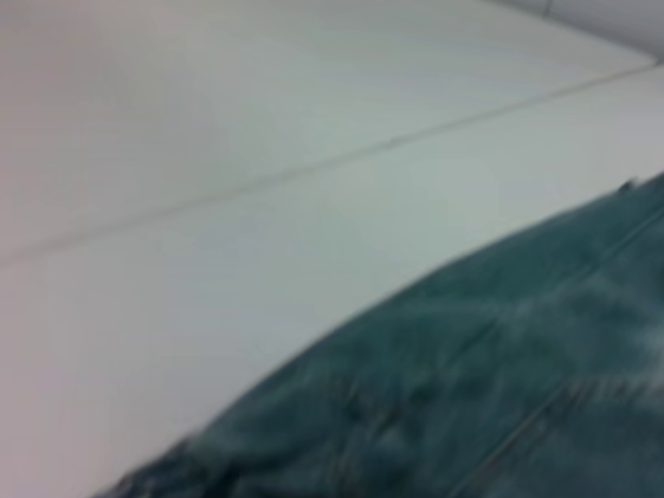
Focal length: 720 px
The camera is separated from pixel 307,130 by 62.5 cm.
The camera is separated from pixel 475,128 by 67.1 cm.
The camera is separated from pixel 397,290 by 43.3 cm.
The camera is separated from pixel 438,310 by 41.2 cm.
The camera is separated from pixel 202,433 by 31.4 cm.
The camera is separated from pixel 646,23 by 92.3 cm.
